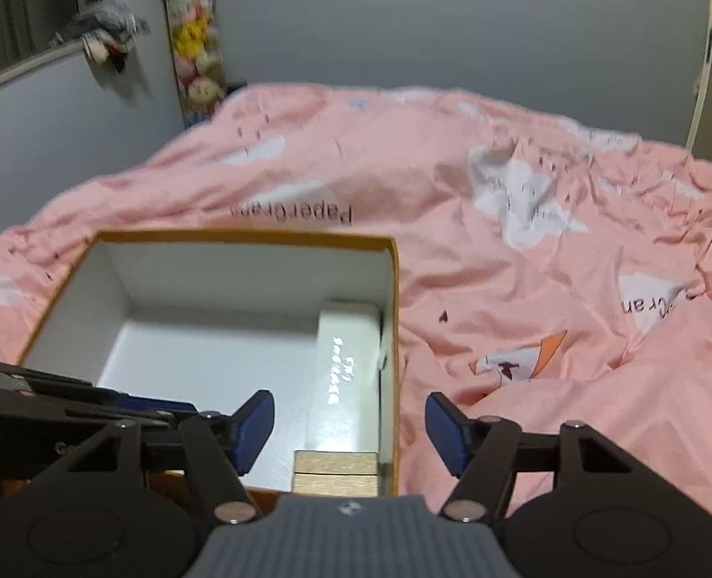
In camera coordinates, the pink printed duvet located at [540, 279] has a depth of 43.4 cm.
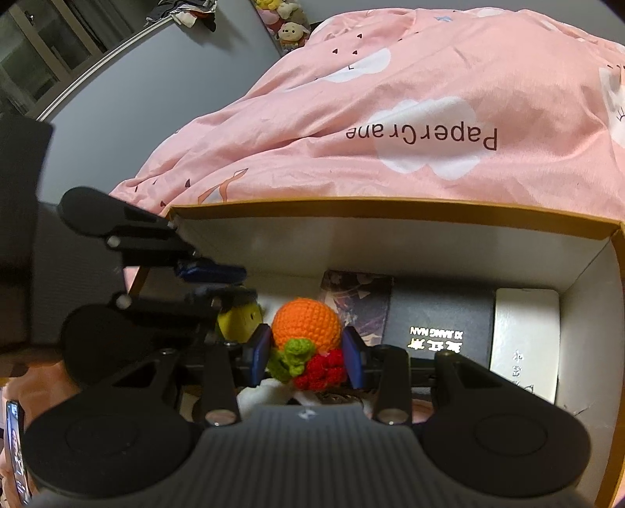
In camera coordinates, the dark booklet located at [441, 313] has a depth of 17.5 cm.
